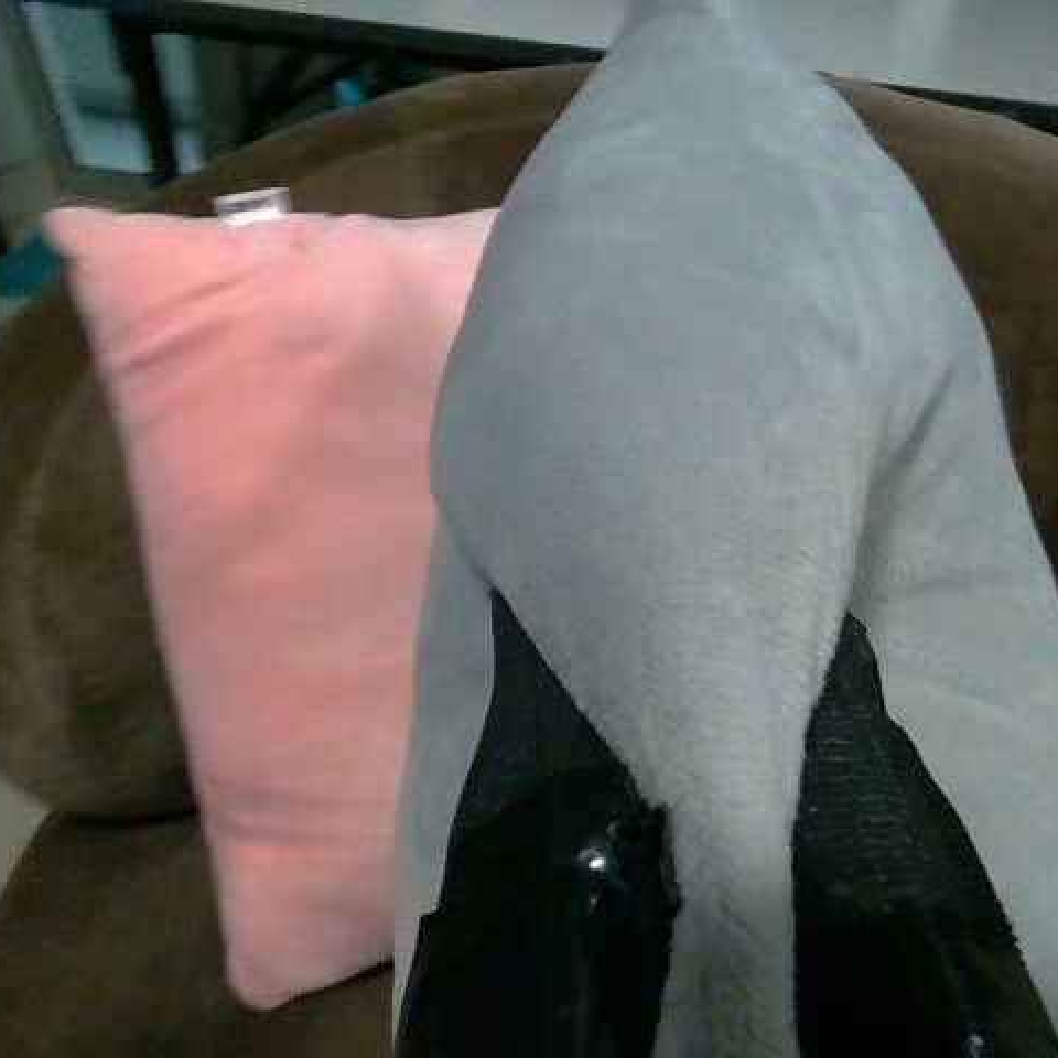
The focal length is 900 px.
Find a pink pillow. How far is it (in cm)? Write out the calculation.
Pixel: (270, 353)
Endpoints: (265, 1006), (269, 223)
Size in the image = √((269 − 265)² + (1006 − 223)²) = 783 px
Physical size ≈ 38.5 cm
Distance from the camera = focal length × physical size ÷ size in the image = 900 × 38.5 ÷ 783 = 44.3 cm
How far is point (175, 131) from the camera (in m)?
0.86
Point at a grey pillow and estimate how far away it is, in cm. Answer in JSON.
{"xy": [721, 439], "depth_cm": 6.9}
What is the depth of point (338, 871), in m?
0.43
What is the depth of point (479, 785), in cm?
6.1
